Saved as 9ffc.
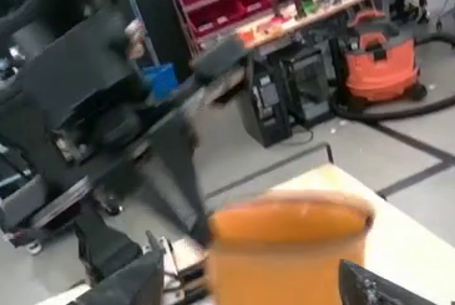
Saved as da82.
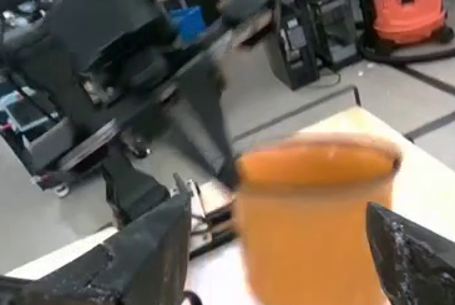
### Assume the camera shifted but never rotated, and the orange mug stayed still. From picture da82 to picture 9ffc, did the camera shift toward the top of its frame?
yes

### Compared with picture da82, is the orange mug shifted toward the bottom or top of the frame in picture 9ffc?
bottom

